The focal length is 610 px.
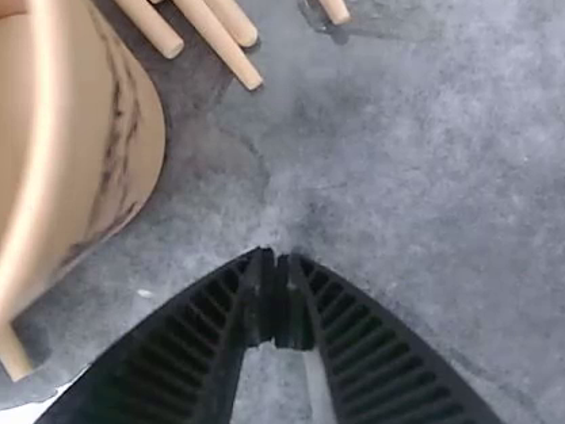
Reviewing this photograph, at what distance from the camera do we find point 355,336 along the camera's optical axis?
4.18 inches

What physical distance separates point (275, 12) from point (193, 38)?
0.070ft

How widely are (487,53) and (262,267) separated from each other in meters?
0.076

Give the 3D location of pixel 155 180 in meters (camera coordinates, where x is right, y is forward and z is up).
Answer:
(-0.029, 0.143, 0.007)

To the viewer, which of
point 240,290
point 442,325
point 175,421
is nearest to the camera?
point 175,421

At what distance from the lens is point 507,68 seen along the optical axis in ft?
0.473

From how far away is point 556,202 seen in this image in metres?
0.141

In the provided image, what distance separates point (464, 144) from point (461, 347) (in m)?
0.048

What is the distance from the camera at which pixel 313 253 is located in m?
0.145

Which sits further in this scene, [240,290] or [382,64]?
[382,64]

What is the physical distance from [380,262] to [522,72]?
5.8 cm

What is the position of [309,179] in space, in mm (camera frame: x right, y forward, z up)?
(6, 146, 8)

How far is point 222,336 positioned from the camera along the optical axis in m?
0.105

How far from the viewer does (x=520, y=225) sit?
142 mm

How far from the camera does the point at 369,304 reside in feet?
0.372

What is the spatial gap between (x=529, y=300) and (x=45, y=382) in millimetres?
113

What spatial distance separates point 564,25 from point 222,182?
0.302ft

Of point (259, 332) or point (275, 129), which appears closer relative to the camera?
point (259, 332)

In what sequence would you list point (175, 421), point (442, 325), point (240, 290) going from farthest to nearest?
point (442, 325)
point (240, 290)
point (175, 421)

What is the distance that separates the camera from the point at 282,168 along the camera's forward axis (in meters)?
0.146

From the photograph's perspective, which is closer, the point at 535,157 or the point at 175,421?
the point at 175,421

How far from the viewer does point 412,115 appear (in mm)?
145

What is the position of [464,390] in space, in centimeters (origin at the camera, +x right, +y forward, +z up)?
(2.7, 9.2, -2.7)
